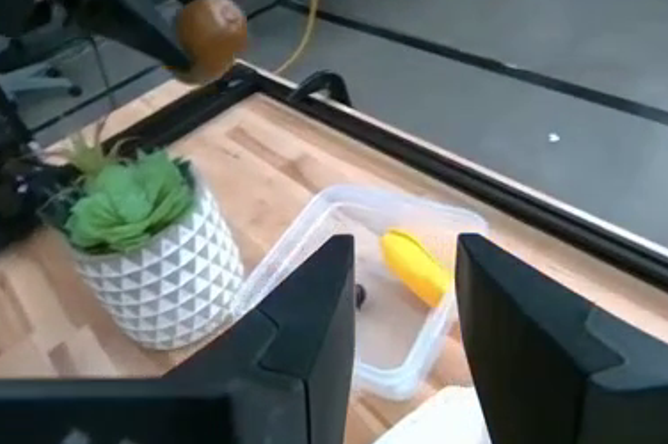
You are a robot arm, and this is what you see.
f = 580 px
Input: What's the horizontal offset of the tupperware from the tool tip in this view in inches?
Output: Left: 2.1 inches
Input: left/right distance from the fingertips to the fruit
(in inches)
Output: Left: 4.5 inches
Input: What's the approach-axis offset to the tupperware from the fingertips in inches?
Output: Approximately 15.2 inches
